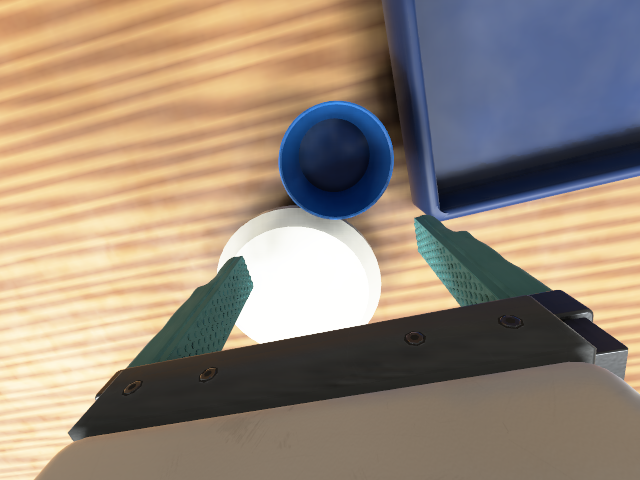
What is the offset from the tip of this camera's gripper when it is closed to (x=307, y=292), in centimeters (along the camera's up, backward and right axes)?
(-3.1, -3.2, -1.6)

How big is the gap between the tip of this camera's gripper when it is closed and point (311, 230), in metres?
0.03

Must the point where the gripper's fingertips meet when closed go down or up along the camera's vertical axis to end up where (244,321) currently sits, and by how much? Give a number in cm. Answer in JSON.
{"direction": "down", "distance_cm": 5.7}

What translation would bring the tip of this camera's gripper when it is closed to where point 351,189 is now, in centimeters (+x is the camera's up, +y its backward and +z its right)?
(5.0, -4.4, 1.9)

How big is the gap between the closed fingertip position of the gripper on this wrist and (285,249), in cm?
3.8

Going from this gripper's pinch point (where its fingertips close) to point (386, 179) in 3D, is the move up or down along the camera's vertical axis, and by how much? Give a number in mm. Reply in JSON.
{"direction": "up", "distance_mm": 45}

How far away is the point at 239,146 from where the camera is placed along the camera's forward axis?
23.6 cm

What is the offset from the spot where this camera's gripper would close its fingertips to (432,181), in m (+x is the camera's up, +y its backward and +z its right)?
(0.048, -0.007, 0.069)

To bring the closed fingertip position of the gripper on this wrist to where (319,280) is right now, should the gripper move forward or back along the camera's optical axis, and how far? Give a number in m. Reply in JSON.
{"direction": "forward", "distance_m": 0.029}

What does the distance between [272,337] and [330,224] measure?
106 mm

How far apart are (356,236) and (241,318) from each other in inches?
4.44

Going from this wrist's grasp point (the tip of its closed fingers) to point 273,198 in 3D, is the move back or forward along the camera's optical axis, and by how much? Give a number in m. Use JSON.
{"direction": "forward", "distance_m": 0.065}

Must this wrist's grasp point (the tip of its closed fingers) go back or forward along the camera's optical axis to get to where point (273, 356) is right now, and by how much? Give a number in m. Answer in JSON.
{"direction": "back", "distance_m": 0.115}

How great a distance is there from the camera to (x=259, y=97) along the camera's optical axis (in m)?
0.22

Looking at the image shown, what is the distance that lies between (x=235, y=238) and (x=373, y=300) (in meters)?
0.12

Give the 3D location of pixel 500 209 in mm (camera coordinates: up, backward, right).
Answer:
(26, -248, 156)

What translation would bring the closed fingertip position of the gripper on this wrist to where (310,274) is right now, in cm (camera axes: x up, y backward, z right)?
(-1.7, -2.7, -1.3)

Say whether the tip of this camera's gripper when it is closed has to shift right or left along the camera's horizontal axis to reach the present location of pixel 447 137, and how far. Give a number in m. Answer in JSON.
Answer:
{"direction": "right", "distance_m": 0.093}

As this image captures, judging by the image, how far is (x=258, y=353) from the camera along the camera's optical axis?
2.88 inches

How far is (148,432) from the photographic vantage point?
0.190 ft
